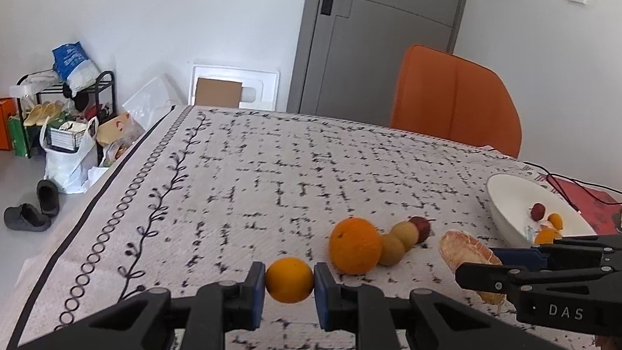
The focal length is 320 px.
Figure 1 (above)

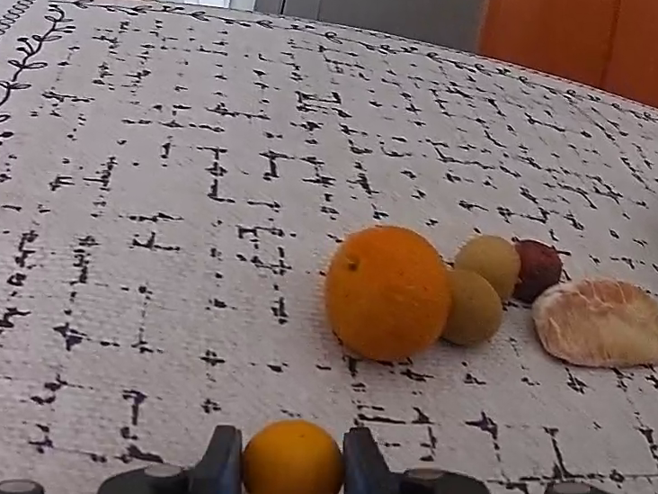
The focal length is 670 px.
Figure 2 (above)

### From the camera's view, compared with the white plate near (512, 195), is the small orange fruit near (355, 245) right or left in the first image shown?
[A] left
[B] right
A

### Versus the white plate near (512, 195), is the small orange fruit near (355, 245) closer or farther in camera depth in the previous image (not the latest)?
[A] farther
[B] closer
B

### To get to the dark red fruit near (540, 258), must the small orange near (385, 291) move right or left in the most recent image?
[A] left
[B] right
B

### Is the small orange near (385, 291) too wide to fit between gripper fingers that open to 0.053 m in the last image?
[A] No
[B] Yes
A

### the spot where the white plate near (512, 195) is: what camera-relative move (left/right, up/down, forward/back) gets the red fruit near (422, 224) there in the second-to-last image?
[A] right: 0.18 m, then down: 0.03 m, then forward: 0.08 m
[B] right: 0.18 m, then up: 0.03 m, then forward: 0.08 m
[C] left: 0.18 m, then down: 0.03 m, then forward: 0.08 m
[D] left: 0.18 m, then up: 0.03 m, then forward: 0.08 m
B

